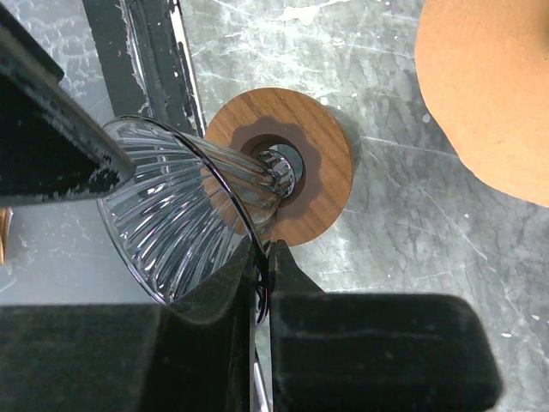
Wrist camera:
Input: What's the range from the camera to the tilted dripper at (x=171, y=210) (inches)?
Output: About 7.4 inches.
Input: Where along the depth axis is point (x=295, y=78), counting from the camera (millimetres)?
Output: About 329 millimetres.
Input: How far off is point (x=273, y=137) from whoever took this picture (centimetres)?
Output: About 20.6 centimetres.
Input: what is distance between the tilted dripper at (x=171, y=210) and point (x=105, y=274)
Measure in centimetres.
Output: About 36.9 centimetres.
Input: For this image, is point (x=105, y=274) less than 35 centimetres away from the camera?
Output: No.
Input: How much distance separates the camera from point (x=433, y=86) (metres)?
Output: About 0.103 metres.
